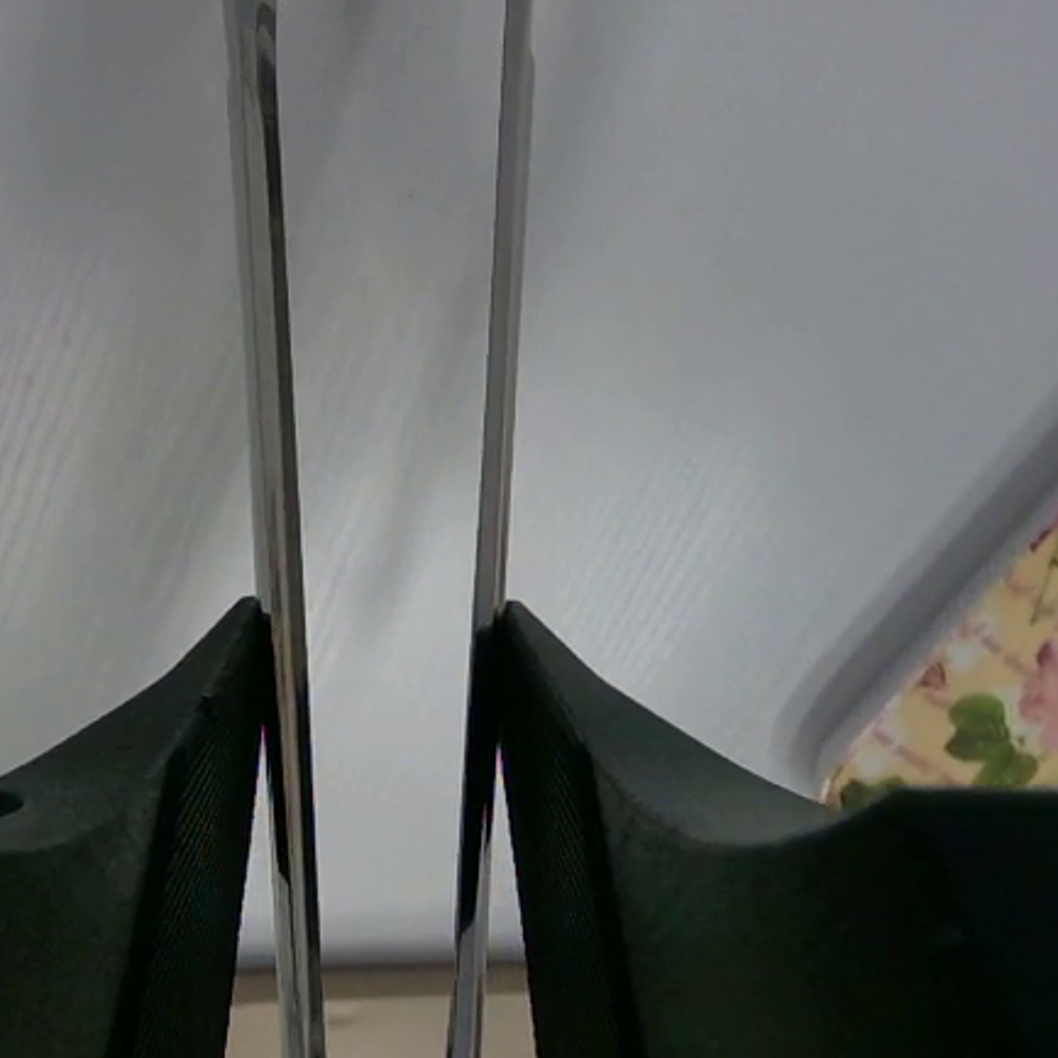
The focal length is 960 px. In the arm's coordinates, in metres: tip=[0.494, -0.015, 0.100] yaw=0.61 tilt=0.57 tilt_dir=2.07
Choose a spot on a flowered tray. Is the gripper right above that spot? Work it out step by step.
Flowered tray: at (1047, 692)
Where the gripper would land: (357, 492)
Gap right in the picture ≈ 0.183 m
Gap up in the picture ≈ -0.059 m
Picture right, in the arm's axes = (cos(yaw), sin(yaw)) = (cos(0.61), sin(0.61)) = (0.820, 0.573)
Picture up, in the arm's axes = (-sin(yaw), cos(yaw)) = (-0.573, 0.820)
Move = gap right * picture right + gap up * picture up = 0.183 * (0.820, 0.573) + (-0.059) * (-0.573, 0.820) = (0.184, 0.056) m
New position = tip + move = (0.494, -0.015) + (0.184, 0.056) = (0.678, 0.041) m
Length of the move = sqrt(0.184^2 + 0.056^2) = 0.192 m
Lined up (within 0.02 m)? 0.192 >= 0.02, so no
